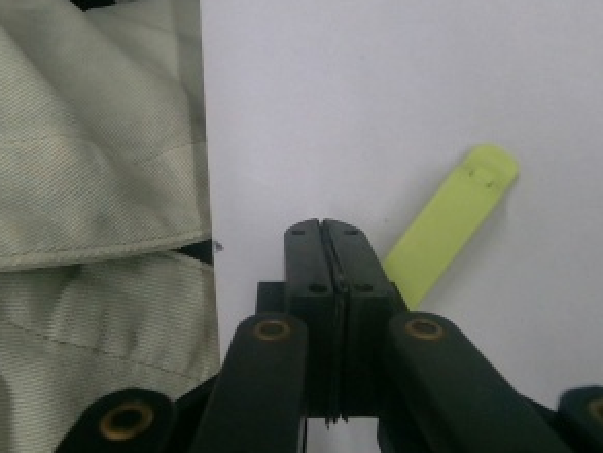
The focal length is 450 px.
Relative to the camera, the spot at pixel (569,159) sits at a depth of 12.0 centimeters.
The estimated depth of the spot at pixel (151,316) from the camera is 14.3 centimeters.
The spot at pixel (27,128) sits 12.9 centimeters from the camera.
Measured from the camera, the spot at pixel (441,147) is 12.6 centimeters away.
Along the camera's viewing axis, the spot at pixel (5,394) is 11.3 centimeters out.
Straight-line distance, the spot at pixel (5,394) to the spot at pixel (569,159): 16.0 centimeters.
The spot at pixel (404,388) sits 6.2 centimeters from the camera.
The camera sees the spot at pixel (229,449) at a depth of 4.7 centimeters.
